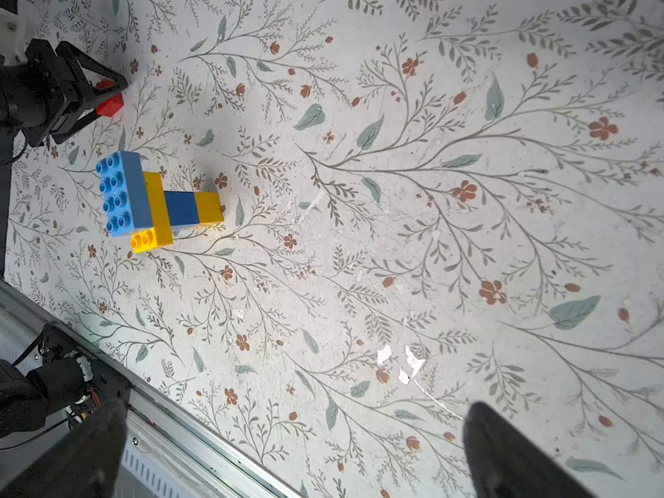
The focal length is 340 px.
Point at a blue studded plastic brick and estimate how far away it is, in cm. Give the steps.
Position in the image: (120, 168)
Endpoints: (103, 196), (145, 188)
Span in pixels = sqrt((145 - 103)**2 + (196 - 188)**2) = 43 px
Physical span ~ 3.7 cm
Distance from the camera = focal length * physical span / span in pixels = 340 * 3.7 / 43 = 29.3 cm
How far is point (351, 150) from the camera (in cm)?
31.4
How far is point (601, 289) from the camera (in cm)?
23.6
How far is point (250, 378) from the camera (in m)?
0.38
